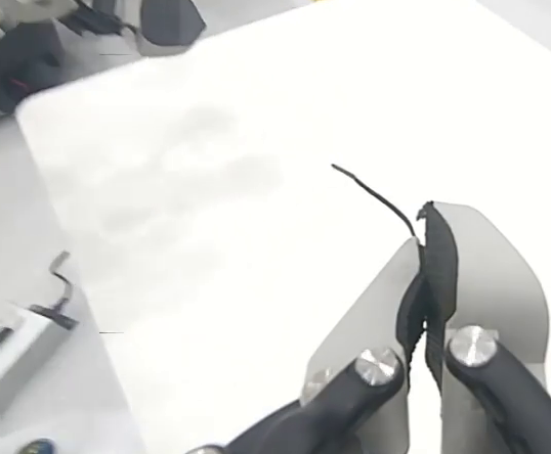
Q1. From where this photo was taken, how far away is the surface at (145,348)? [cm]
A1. 41.9 cm

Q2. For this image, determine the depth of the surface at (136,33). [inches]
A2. 14.8 in

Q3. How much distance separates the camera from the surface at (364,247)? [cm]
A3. 42.1 cm

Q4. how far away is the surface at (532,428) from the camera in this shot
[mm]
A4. 64 mm

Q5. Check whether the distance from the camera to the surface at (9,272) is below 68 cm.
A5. no

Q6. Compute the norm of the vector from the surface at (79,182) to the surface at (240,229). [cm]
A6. 18.3 cm

